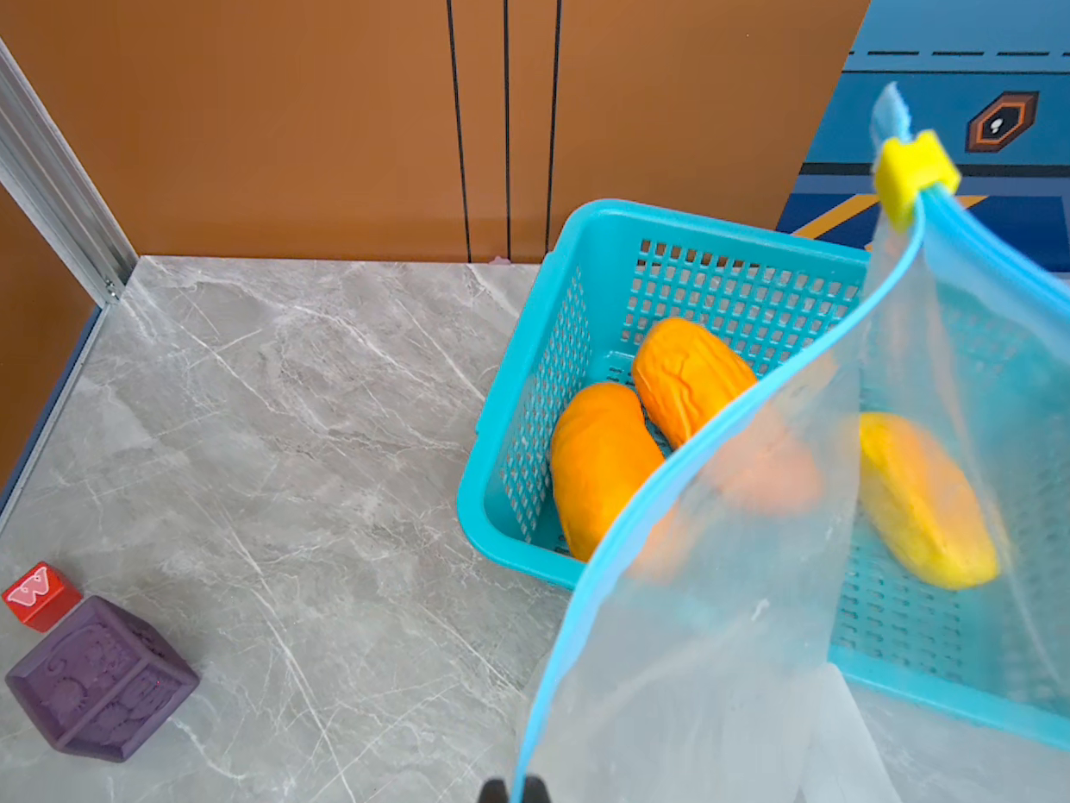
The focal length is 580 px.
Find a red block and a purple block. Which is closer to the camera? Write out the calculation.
Red block: at (40, 594), depth ≈ 35.7 cm
Purple block: at (102, 680), depth ≈ 29.9 cm
Compare the depths: 29.9 < 35.7
Answer: purple block
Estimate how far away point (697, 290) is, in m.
0.418
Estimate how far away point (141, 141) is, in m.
0.463
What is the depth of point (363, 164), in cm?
47.5
